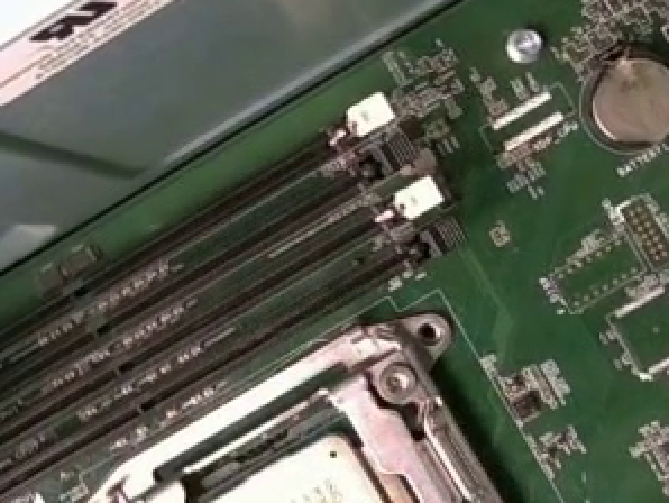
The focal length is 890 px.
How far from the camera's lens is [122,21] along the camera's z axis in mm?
104

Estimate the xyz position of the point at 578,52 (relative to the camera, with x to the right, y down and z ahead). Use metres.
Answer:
(0.056, -0.046, 0.207)

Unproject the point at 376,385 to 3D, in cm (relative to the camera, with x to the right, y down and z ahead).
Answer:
(0.9, 3.1, 20.4)

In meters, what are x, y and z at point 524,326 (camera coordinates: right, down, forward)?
(0.044, 0.018, 0.208)

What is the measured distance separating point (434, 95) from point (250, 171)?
4.6 centimetres

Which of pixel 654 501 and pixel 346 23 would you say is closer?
pixel 346 23

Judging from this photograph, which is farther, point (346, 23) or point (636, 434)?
point (636, 434)

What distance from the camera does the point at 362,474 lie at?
202 mm

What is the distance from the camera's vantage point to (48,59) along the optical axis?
10.1cm

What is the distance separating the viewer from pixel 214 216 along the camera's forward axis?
8.10 inches

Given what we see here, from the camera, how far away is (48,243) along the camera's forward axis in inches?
8.27

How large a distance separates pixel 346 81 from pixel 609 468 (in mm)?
109

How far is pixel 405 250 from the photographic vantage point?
0.20m

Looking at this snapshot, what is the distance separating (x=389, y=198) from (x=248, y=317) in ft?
0.14

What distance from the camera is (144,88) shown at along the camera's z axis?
138mm

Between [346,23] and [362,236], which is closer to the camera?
[346,23]

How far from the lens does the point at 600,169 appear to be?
0.21 metres

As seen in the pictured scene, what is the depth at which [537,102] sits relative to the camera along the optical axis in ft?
0.68

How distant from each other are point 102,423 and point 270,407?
40mm

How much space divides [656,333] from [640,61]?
62mm
